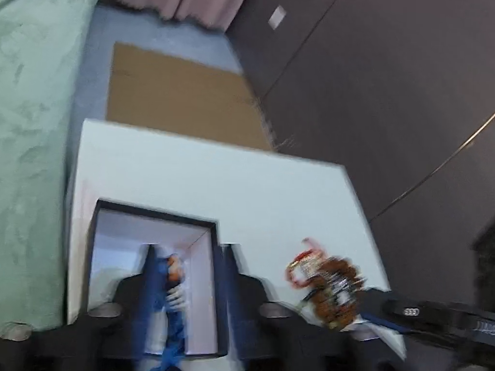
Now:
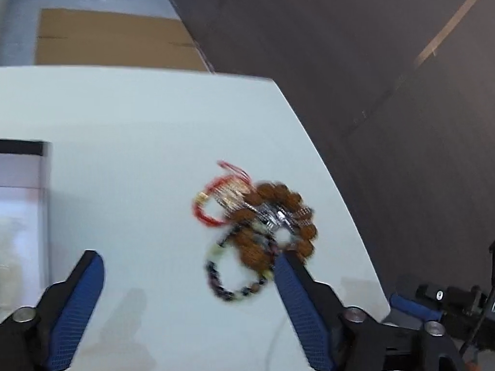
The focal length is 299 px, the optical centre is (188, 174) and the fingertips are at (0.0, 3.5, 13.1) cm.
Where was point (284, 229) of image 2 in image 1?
[344, 292]
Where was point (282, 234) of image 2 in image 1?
[343, 296]
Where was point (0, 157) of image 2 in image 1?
[177, 227]
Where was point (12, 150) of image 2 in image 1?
[188, 223]
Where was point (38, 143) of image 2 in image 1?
[212, 223]
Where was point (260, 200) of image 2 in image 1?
[330, 270]
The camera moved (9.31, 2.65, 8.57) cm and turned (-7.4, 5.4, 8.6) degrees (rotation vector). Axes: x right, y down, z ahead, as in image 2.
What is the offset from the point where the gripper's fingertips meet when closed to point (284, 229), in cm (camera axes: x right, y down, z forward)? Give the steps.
Same point in image 1: (344, 292)
Lens distortion: too large to triangulate
Depth ~ 26.9 cm
Right of the camera ~ 9.0 cm
Down from the camera ~ 5.2 cm
From the fingertips = (right, down, depth) - fingertips = (9.0, 5.2, 26.9) - (0.0, 3.5, 13.1) = (9.0, 1.7, 13.8) cm
Between the fingers? no
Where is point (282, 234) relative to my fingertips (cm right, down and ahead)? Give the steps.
Same point in image 1: (343, 296)
Lens distortion: too large to triangulate
Depth ~ 26.7 cm
Right of the camera ~ 8.8 cm
Down from the camera ~ 5.6 cm
From the fingertips = (right, down, depth) - fingertips = (8.8, 5.6, 26.7) - (0.0, 3.5, 13.1) = (8.8, 2.1, 13.6) cm
Between the fingers? no
